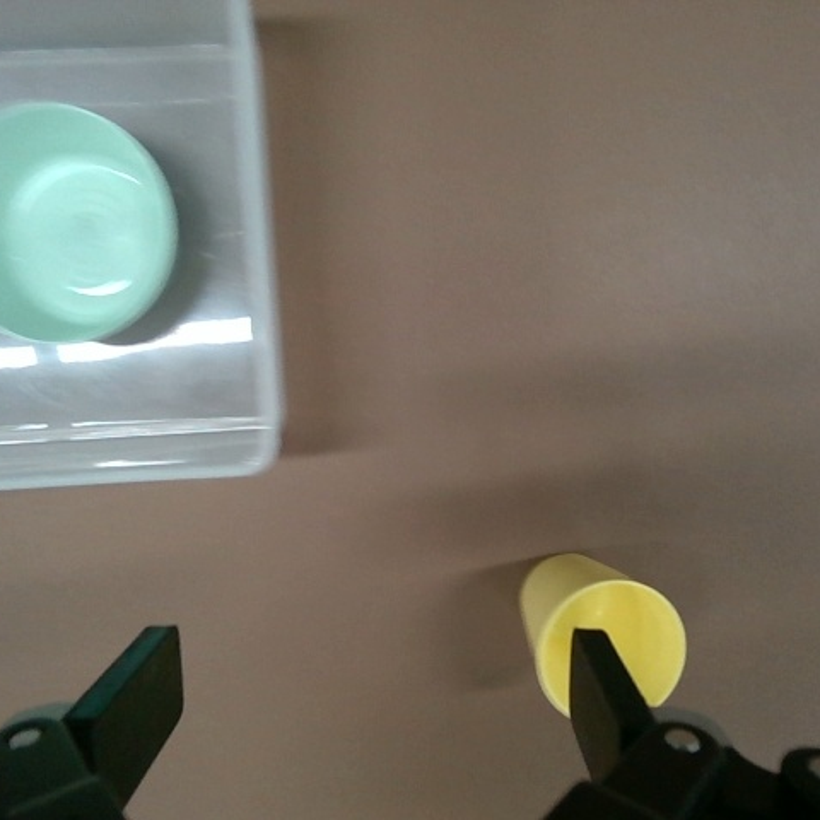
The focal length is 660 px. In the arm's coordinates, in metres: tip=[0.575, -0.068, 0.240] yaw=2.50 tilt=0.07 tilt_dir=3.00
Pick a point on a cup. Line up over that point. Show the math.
Cup: at (573, 593)
Where the gripper would land: (375, 500)
Offset right in the image ≈ 0.098 m
Offset up in the image ≈ -0.036 m
Image right, in the arm's axes = (cos(yaw), sin(yaw)) = (cos(2.50), sin(2.50)) = (-0.801, 0.598)
Image up, in the arm's axes = (-sin(yaw), cos(yaw)) = (-0.598, -0.801)
Move = offset right · image right + offset up · image up = 0.098 · (-0.801, 0.598) + (-0.036) · (-0.598, -0.801) = (-0.057, 0.087) m
New position = tip + move = (0.575, -0.068) + (-0.057, 0.087) = (0.518, 0.019) m
Distance to move = √((-0.057)² + 0.087²) = 0.104 m
Lined up to begin with (within 0.02 m)? 0.104 ≥ 0.02, so no
